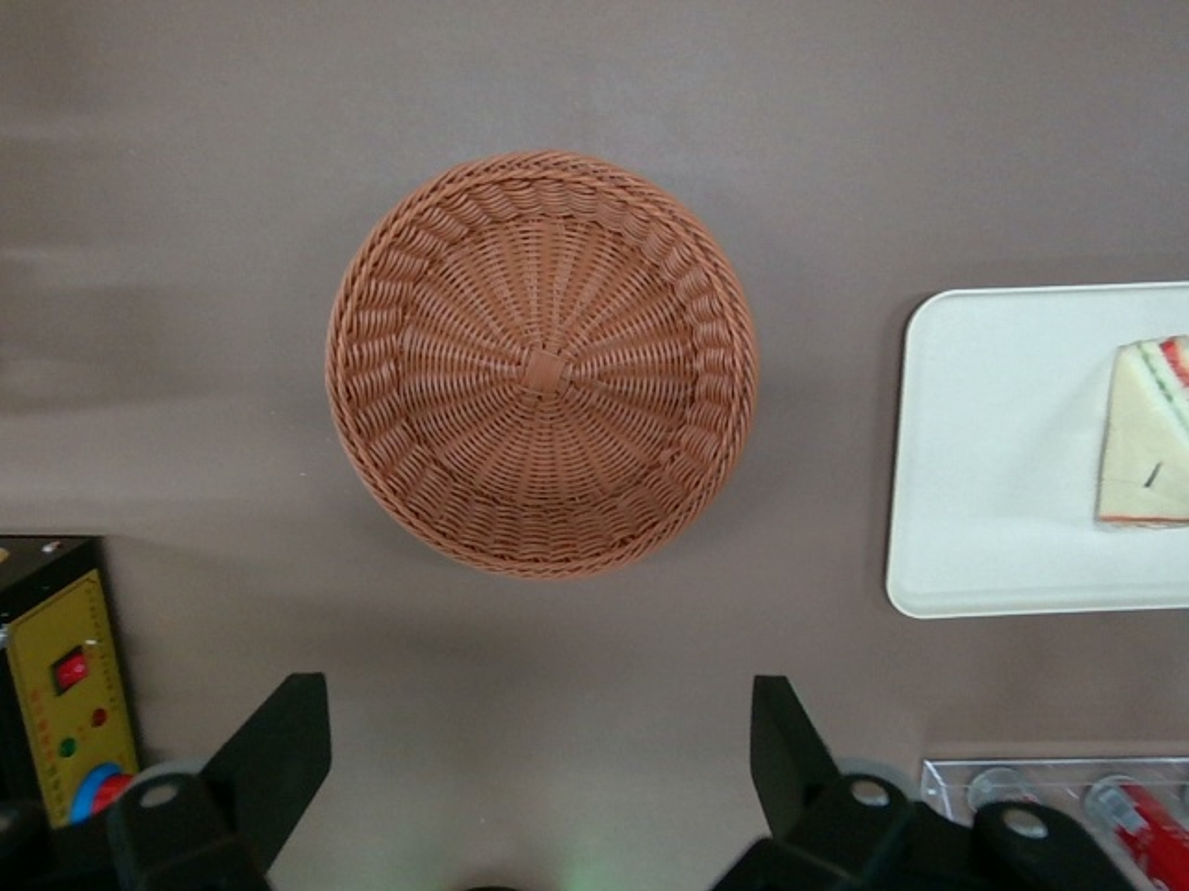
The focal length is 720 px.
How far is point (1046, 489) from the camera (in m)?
0.57
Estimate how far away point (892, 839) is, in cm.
9.4
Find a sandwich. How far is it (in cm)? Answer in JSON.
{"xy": [1141, 435], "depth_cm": 55.3}
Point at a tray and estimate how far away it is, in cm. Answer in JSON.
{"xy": [987, 466], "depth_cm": 56.6}
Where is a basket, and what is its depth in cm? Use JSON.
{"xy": [541, 364], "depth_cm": 52.9}
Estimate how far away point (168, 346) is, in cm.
53.8
